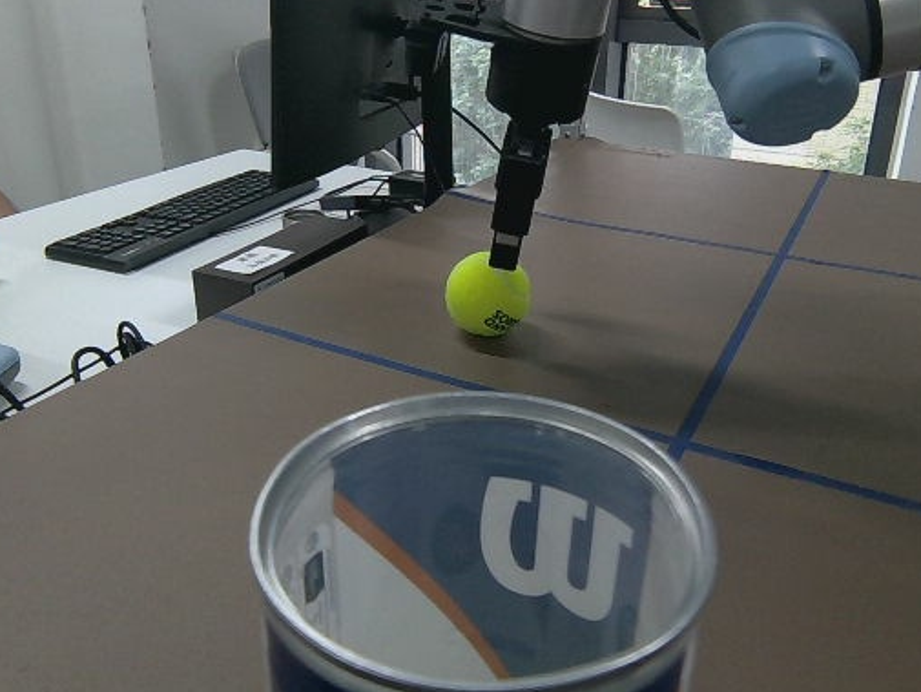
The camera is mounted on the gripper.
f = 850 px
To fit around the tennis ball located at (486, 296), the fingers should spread 0.07 m.
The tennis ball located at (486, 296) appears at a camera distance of 0.66 m.
